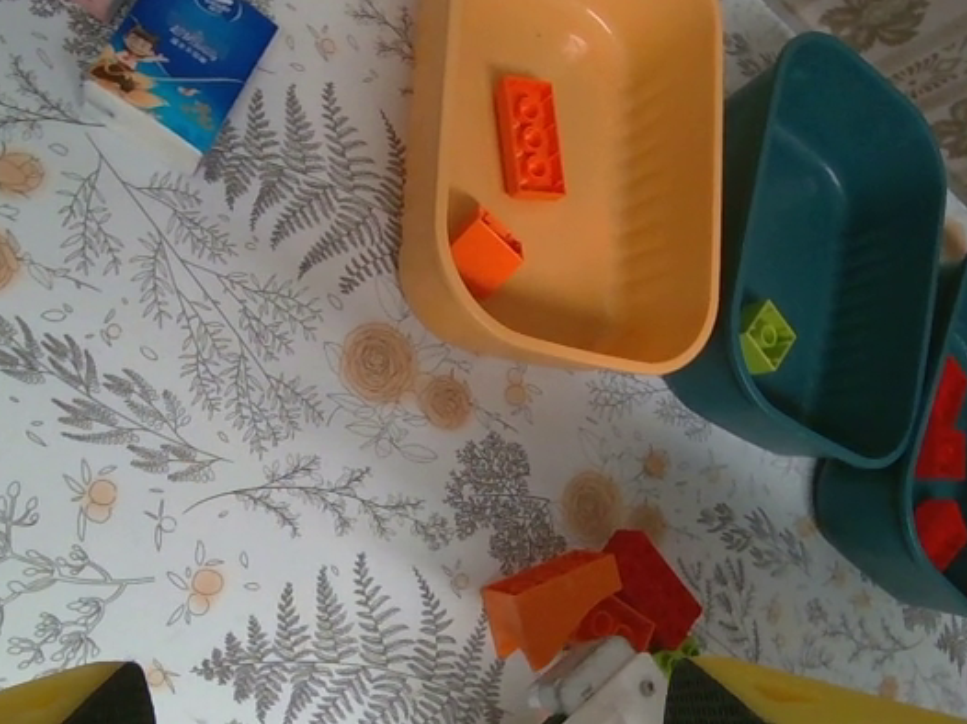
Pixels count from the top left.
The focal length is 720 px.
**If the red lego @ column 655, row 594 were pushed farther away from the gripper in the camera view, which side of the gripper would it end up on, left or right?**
Right.

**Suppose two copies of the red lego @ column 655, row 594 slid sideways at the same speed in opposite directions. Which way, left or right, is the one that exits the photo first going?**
Right.

